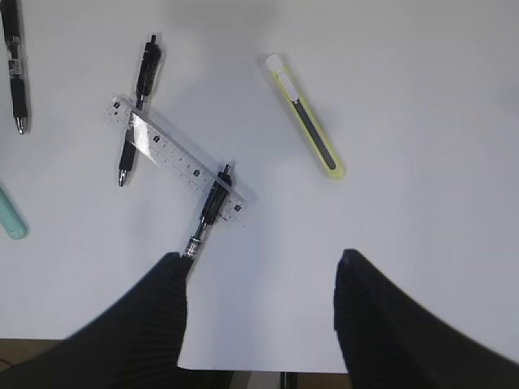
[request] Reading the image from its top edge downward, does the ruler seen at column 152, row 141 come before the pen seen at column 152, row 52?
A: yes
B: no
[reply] B
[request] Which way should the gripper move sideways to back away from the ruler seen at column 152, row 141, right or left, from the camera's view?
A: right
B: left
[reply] A
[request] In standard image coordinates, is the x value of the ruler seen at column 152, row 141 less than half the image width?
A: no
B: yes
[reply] B
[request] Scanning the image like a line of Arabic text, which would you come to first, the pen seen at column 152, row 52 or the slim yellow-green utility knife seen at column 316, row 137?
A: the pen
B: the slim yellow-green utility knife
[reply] B
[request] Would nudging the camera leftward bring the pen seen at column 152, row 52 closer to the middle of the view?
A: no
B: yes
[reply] B
